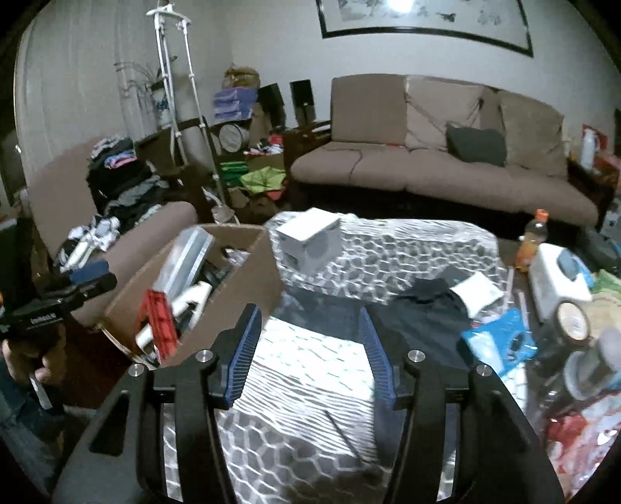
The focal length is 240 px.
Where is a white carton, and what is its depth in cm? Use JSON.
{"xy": [311, 240], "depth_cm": 46.5}
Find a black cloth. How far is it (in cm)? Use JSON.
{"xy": [469, 144], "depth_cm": 101.1}
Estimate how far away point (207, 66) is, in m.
1.407
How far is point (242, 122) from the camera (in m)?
1.650
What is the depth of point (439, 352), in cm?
31.2
